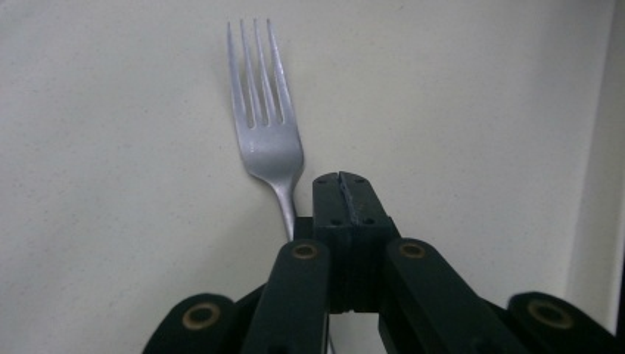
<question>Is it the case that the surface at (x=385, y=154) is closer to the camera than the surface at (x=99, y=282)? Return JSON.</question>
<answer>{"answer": false}</answer>
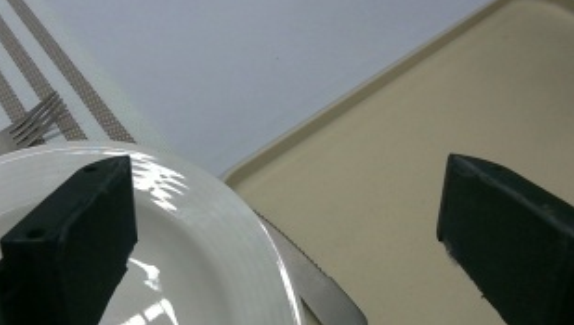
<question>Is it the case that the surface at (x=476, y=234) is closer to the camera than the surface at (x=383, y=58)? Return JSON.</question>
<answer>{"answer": true}</answer>
